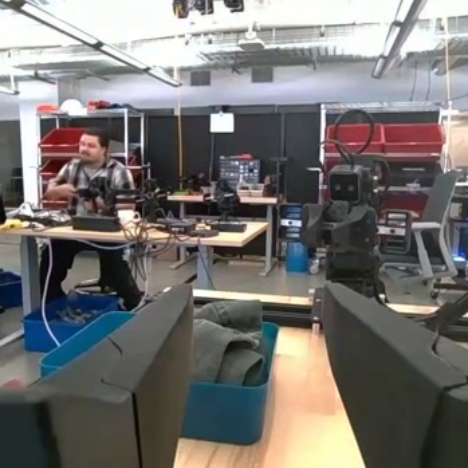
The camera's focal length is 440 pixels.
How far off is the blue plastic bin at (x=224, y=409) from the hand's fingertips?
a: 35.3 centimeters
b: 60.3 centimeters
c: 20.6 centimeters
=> a
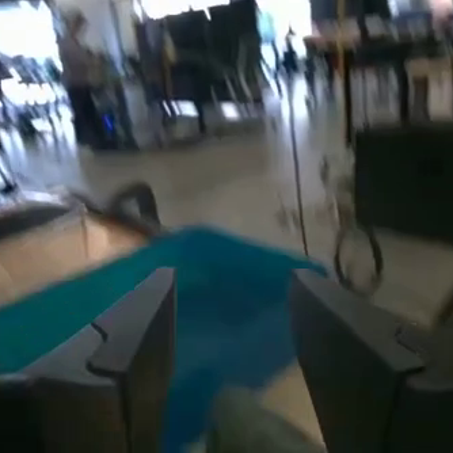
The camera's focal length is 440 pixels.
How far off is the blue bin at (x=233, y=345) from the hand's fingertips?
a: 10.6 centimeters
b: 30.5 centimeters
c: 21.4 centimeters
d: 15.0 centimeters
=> c
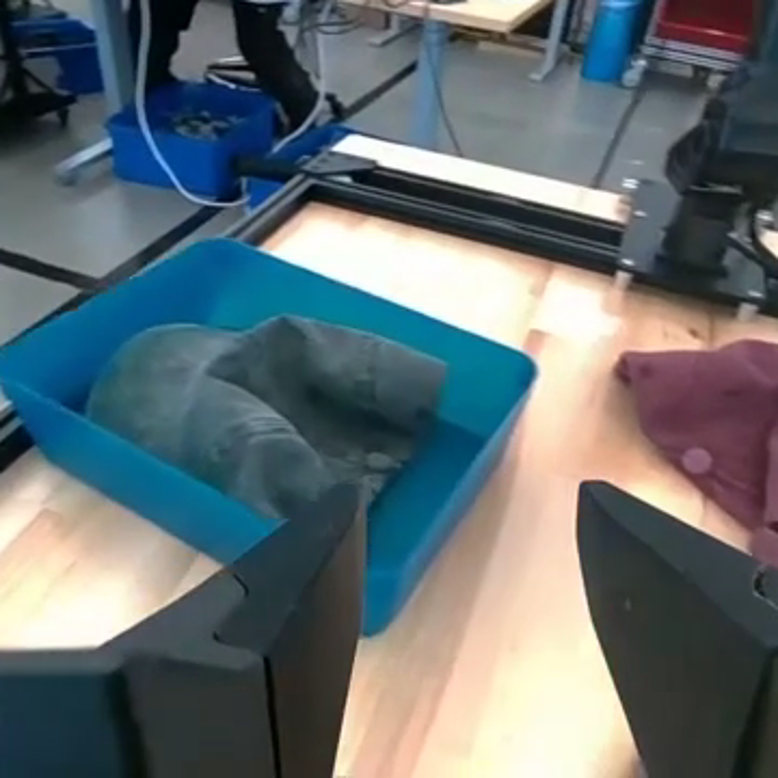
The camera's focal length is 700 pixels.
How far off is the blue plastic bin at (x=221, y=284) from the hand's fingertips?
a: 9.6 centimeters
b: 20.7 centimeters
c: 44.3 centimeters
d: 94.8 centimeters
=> c
